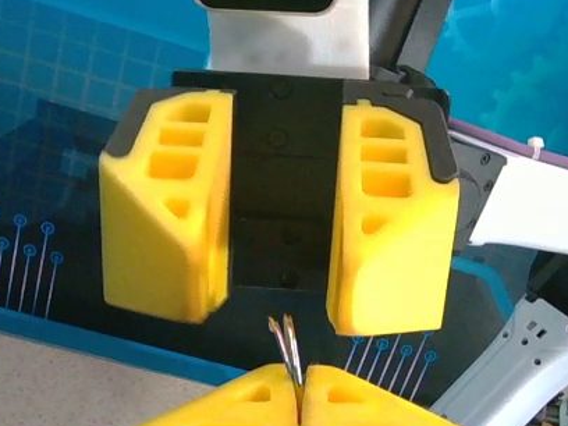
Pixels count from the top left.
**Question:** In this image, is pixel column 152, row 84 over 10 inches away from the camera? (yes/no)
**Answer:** Yes

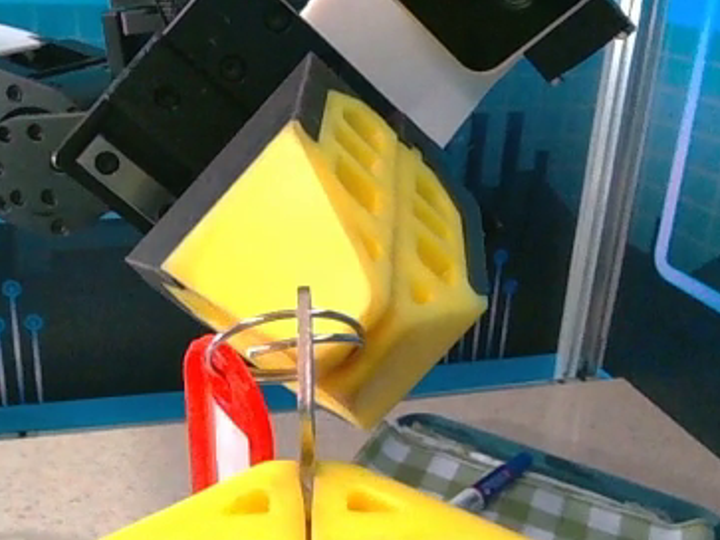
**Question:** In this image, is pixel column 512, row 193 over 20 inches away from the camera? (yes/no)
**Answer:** Yes

